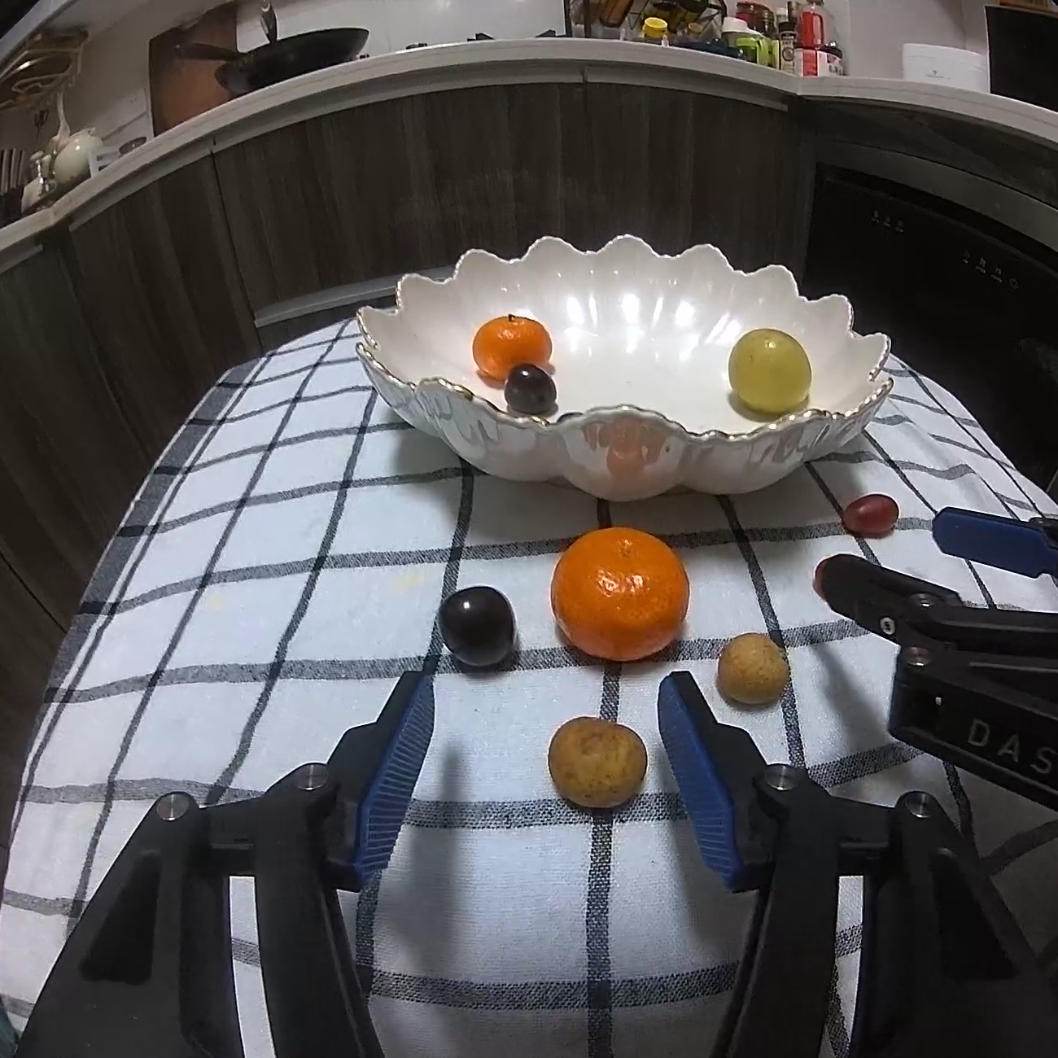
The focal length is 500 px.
Should I advise someone starting from the red grape at (871, 513) to search to the left in the image for the dark plum? Answer: Yes
Counting the red grape at (871, 513) and the dark plum, how many lie further right in the image than the dark plum: one or none? Answer: One
